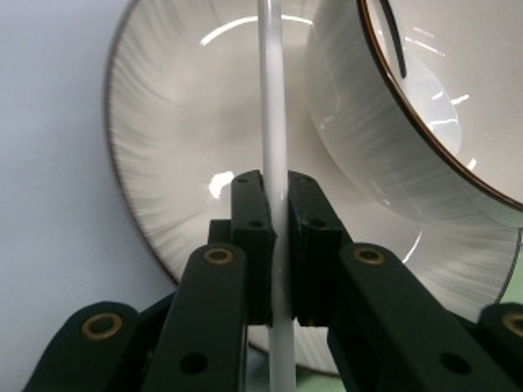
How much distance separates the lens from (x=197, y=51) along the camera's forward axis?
146 mm

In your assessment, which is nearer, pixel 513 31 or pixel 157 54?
pixel 157 54

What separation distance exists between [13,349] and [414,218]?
138 millimetres

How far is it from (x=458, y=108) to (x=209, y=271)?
145 mm

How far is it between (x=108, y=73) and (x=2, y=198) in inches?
2.27

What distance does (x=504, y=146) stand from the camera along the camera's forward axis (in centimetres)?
15.3

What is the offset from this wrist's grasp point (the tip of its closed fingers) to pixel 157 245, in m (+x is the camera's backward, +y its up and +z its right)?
(0.009, -0.013, -0.032)

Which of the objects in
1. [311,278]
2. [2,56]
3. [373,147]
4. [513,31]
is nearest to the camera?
[311,278]

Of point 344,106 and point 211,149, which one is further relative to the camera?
point 211,149

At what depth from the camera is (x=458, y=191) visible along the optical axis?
0.322 ft

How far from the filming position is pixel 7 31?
12.9 centimetres

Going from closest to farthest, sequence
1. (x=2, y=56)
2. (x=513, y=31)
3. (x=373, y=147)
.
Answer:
(x=373, y=147) < (x=2, y=56) < (x=513, y=31)

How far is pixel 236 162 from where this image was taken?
146 mm

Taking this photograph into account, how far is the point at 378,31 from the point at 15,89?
12.7 cm

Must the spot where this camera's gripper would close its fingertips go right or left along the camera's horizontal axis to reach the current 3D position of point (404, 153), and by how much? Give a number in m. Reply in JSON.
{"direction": "right", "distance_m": 0.036}

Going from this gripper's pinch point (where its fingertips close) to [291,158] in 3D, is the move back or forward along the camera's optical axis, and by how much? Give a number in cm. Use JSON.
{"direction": "forward", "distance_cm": 4.4}

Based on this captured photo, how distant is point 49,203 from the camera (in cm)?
12.0

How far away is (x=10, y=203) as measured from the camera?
11.6cm

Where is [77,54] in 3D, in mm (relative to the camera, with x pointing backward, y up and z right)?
(-137, 57, -74)

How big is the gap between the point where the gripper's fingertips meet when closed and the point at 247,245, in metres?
0.04

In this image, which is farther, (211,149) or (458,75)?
(458,75)

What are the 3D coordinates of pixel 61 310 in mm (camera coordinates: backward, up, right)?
(-114, -39, -67)

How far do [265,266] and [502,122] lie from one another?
0.442 feet

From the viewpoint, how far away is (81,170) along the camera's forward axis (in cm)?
12.7

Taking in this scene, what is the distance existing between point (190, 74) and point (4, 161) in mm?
76

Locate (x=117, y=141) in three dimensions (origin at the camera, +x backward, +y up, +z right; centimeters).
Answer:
(-10.5, 1.7, -4.4)

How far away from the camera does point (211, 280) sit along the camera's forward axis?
65 mm
